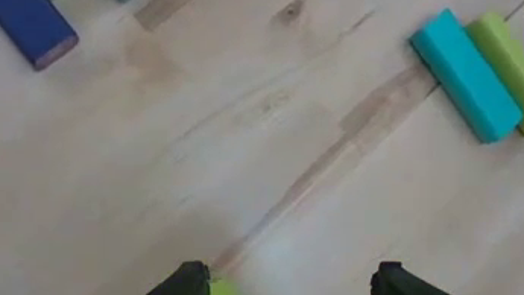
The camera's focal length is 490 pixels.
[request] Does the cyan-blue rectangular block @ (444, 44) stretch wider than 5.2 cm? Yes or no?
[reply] no
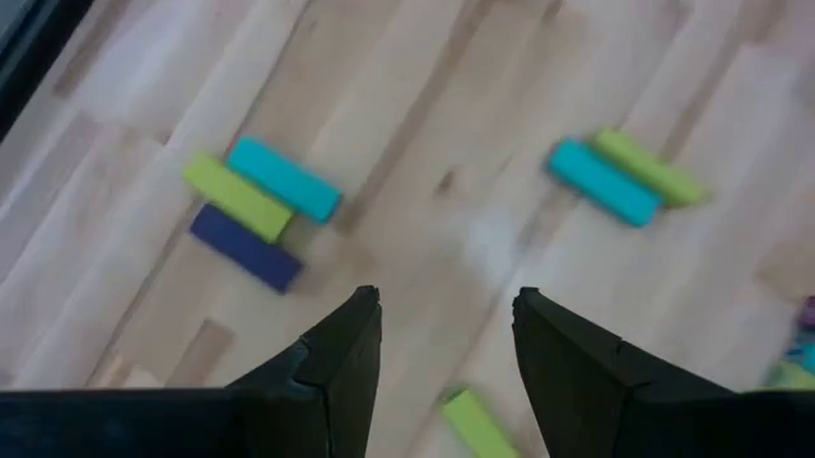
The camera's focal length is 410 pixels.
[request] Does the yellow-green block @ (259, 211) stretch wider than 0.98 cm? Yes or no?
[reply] yes
